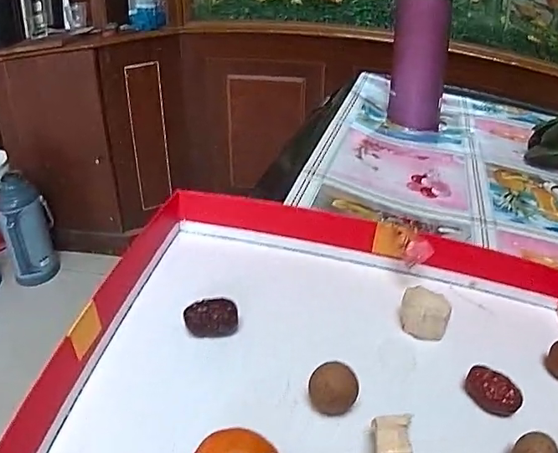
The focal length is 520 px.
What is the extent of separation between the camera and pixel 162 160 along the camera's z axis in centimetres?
157.4

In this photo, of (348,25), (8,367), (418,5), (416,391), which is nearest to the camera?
(416,391)

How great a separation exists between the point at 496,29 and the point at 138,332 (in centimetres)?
138.1

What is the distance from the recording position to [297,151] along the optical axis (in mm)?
489

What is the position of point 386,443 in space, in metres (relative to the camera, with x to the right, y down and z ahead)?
(0.041, 0.080, 0.178)

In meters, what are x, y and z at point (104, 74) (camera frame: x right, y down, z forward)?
(-0.474, -0.446, 1.354)

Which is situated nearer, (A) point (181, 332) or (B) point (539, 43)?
(A) point (181, 332)

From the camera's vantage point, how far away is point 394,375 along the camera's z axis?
0.234 metres

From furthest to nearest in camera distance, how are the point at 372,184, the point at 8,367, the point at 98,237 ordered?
the point at 98,237 > the point at 8,367 > the point at 372,184

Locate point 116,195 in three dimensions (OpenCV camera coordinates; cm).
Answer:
(-49.3, -11.0, 154.1)

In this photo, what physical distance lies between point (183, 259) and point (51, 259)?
4.605ft

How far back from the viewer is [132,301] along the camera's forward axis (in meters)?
0.264

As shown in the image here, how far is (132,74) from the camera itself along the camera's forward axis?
1397 millimetres

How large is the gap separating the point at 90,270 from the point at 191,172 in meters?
0.449

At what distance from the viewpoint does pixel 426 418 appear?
0.699 ft

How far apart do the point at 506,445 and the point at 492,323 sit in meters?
0.089

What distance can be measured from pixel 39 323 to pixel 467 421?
4.613ft

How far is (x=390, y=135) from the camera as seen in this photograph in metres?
0.550

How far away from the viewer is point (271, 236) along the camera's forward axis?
319mm

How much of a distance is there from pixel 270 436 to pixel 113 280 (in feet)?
0.357

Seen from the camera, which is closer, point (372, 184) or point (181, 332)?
point (181, 332)

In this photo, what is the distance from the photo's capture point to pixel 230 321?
24.4cm

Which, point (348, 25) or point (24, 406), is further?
point (348, 25)
